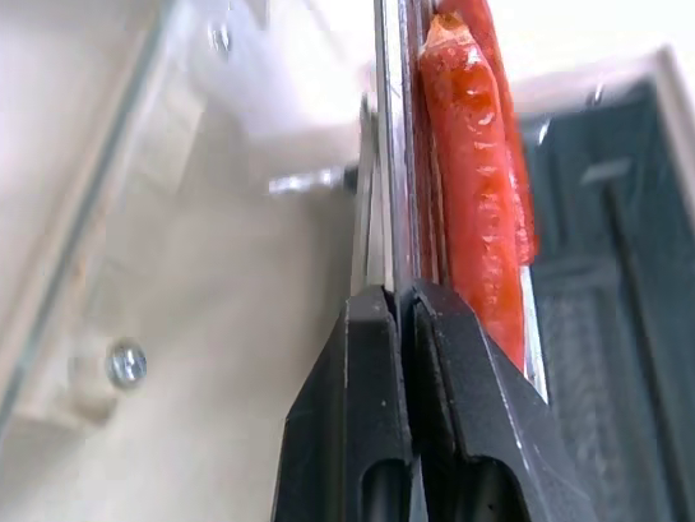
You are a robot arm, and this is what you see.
Q: closer to camera: pixel (87, 352) or pixel (467, 165)?
A: Pixel (467, 165).
Q: what is distance between pixel (387, 46) and pixel (467, 165)
A: 3.3 cm.
Q: Is pixel (475, 395) located more distant from the camera compared to pixel (434, 215)? True or false?
A: False.
Q: Please compute the straight-line distance between pixel (78, 195) and pixel (87, 352).
A: 4.7 cm.
